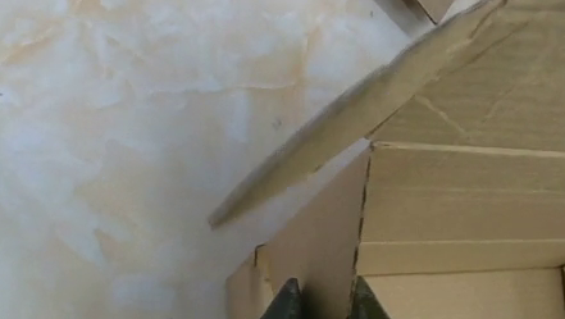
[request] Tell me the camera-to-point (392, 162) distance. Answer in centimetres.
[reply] 11.9cm
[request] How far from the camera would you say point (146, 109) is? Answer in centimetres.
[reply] 24.2cm
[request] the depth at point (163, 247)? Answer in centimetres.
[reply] 22.7cm
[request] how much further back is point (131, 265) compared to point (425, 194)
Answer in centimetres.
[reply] 7.9cm
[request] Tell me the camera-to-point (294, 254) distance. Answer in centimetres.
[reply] 15.3cm
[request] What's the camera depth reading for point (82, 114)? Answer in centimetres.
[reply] 23.3cm
